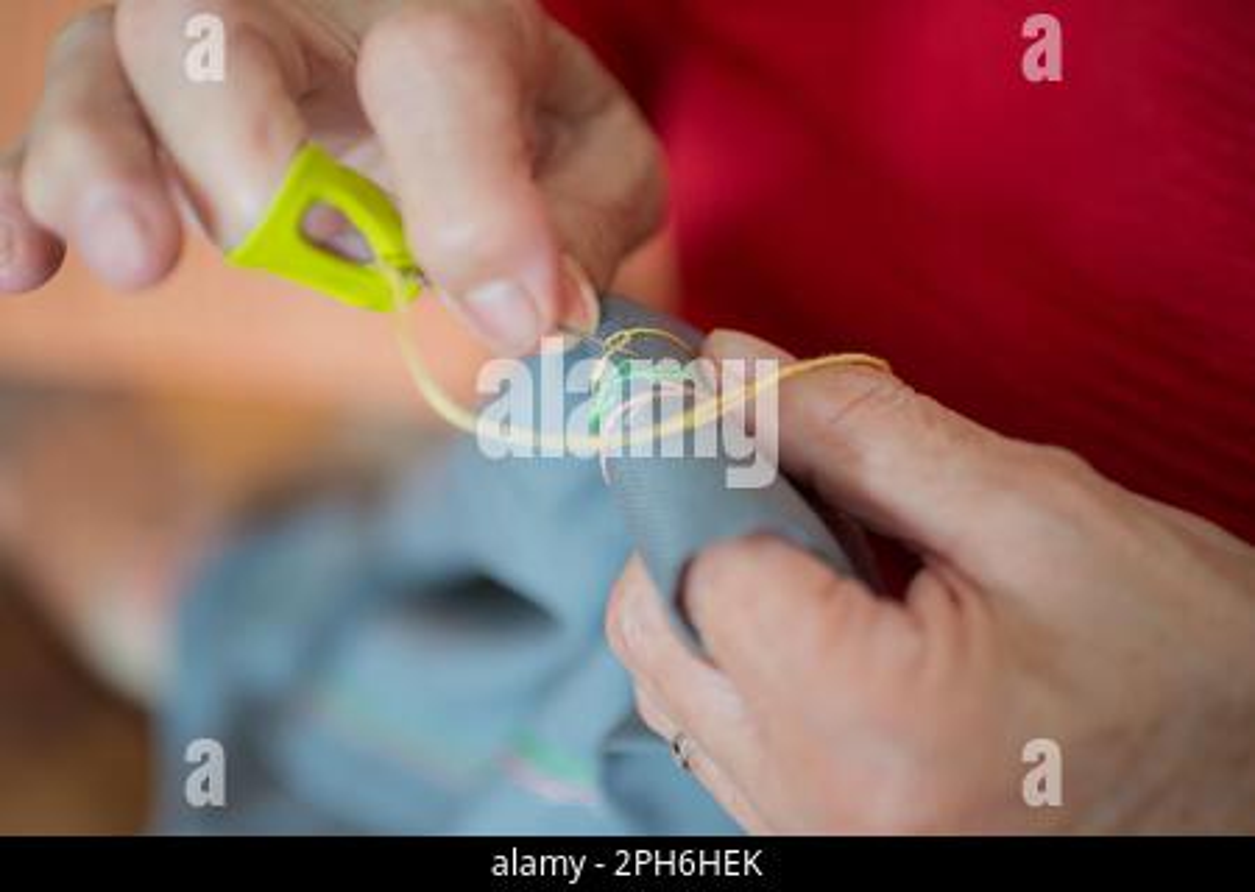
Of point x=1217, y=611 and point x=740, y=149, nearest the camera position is point x=1217, y=611.
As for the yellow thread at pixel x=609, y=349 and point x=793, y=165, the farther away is point x=793, y=165.
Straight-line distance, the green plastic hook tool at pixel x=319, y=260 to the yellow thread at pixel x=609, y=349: 6.3 cm.
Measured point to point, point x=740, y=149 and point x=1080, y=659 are 21.4 cm apart.
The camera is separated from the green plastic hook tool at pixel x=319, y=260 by 42.5 cm.
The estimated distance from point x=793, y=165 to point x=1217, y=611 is 18.9 cm.
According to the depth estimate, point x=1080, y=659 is 39.2 cm from the camera.
